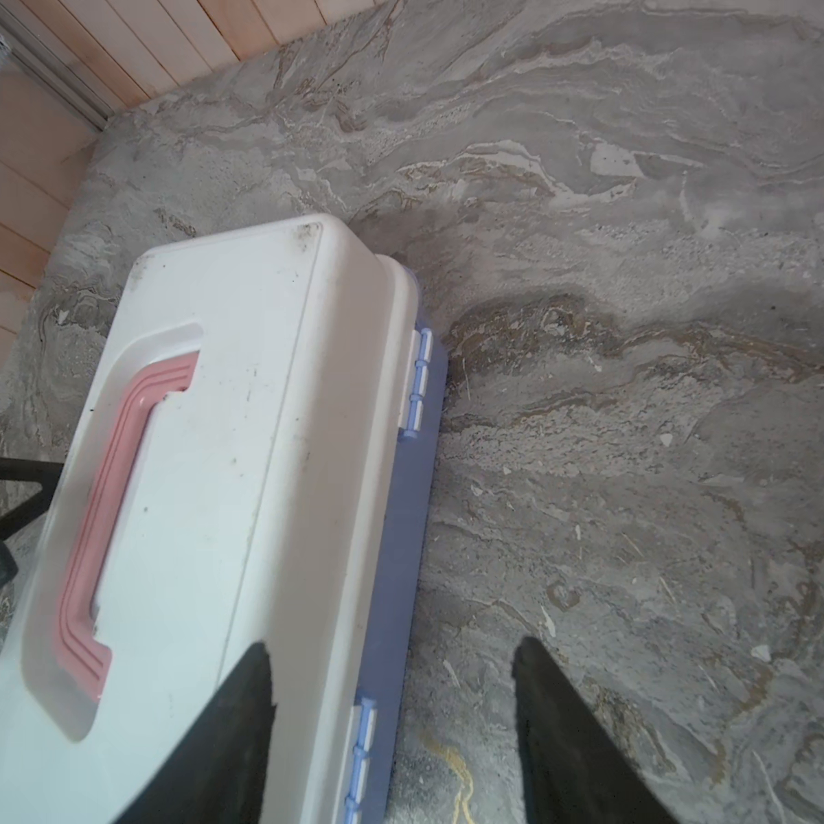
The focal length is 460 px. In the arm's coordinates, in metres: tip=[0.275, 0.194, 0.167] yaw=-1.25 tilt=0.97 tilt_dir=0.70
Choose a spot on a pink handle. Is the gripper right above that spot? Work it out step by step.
Pink handle: at (84, 656)
Where the gripper would land: (532, 635)
Offset right in the image ≈ -0.163 m
Offset up in the image ≈ -0.006 m
Image right, in the arm's axes = (cos(yaw), sin(yaw)) = (cos(-1.25), sin(-1.25)) = (0.315, -0.949)
Image up, in the arm's axes = (-sin(yaw), cos(yaw)) = (0.949, 0.315)
Move = offset right × image right + offset up × image up = -0.163 × (0.315, -0.949) + (-0.006) × (0.949, 0.315) = (-0.057, 0.153) m
New position = tip + move = (0.275, 0.194) + (-0.057, 0.153) = (0.218, 0.347) m
Length of the move = √((-0.057)² + 0.153²) = 0.163 m
Lined up (within 0.02 m)? 0.163 ≥ 0.02, so no
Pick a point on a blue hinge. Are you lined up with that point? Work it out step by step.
Blue hinge: at (409, 433)
Where the gripper would land: (532, 635)
Offset right in the image ≈ -0.033 m
Offset up in the image ≈ 0.081 m
Image right, in the arm's axes = (cos(yaw), sin(yaw)) = (cos(-1.25), sin(-1.25)) = (0.315, -0.949)
Image up, in the arm's axes = (-sin(yaw), cos(yaw)) = (0.949, 0.315)
Move = offset right × image right + offset up × image up = -0.033 × (0.315, -0.949) + 0.081 × (0.949, 0.315) = (0.066, 0.057) m
New position = tip + move = (0.275, 0.194) + (0.066, 0.057) = (0.341, 0.251) m
Length of the move = √(0.066² + 0.057²) = 0.087 m
Lined up (within 0.02 m)? 0.087 ≥ 0.02, so no
